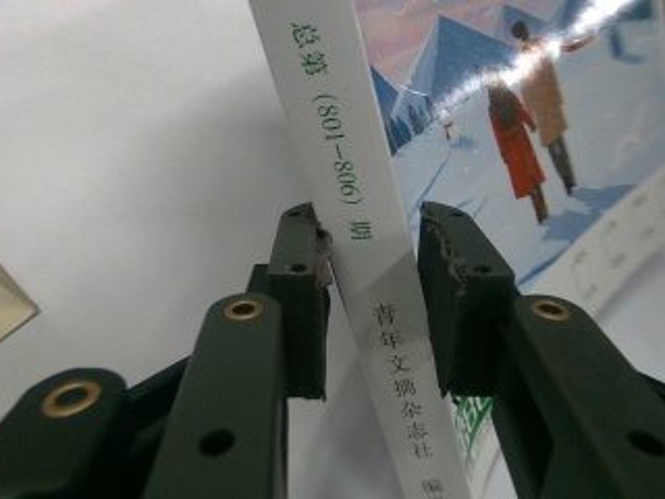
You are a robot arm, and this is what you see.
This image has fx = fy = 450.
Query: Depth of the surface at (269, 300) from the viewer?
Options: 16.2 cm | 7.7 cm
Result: 7.7 cm
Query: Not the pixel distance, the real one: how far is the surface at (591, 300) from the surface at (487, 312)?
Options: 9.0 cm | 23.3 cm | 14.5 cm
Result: 14.5 cm
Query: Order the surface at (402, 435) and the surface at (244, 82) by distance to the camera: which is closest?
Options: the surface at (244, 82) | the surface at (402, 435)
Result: the surface at (402, 435)
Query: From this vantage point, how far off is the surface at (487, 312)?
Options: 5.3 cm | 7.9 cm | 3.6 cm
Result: 7.9 cm
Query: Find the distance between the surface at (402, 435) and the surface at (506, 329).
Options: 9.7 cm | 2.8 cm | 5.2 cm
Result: 5.2 cm
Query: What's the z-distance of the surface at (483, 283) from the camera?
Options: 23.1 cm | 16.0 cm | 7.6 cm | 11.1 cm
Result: 7.6 cm
